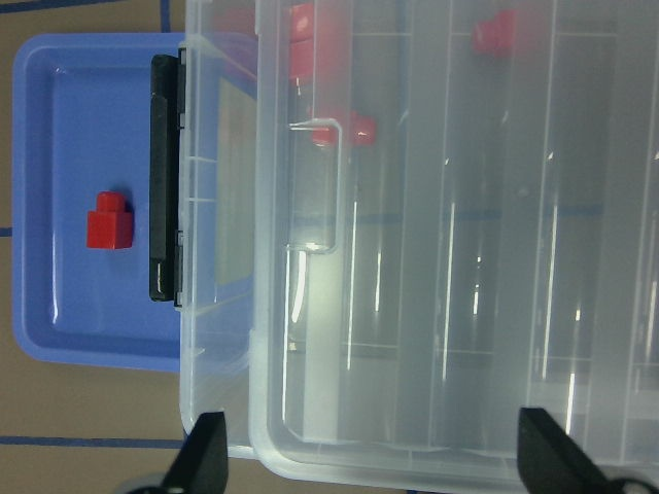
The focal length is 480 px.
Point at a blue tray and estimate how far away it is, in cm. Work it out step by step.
Position in the image: (85, 309)
Edges: (95, 365), (98, 34)
Size in the image = sqrt((98 - 95)**2 + (365 - 34)**2) = 331 px
Physical size ~ 32.7 cm
Depth = focal length * physical size / size in the image = 480 * 32.7 / 331 = 47.4 cm
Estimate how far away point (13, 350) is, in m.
0.505
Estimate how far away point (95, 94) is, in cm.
48.6
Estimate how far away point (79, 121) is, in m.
0.489
